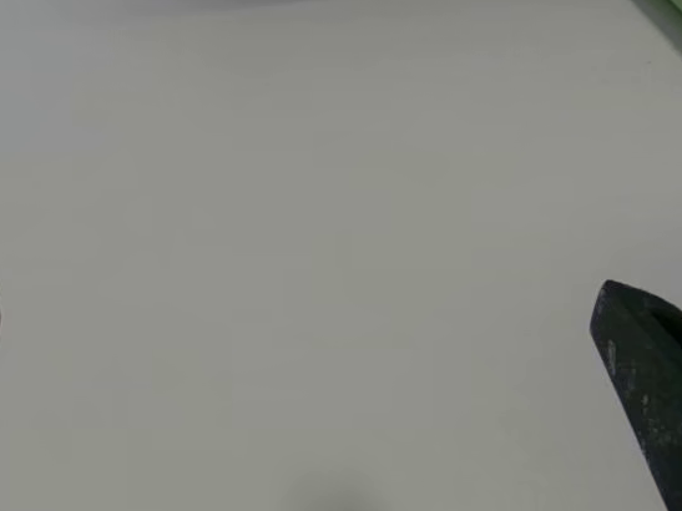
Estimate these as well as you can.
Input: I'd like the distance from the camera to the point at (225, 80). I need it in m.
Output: The point at (225, 80) sits about 0.350 metres away.
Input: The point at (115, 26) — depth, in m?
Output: The camera is 0.395 metres from the point at (115, 26).
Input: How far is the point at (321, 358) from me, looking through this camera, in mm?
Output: About 229 millimetres.
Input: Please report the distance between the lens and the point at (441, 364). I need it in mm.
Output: Depth: 227 millimetres.
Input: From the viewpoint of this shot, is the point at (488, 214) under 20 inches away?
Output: Yes.
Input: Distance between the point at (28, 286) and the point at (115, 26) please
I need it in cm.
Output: Close to 18.7 centimetres.
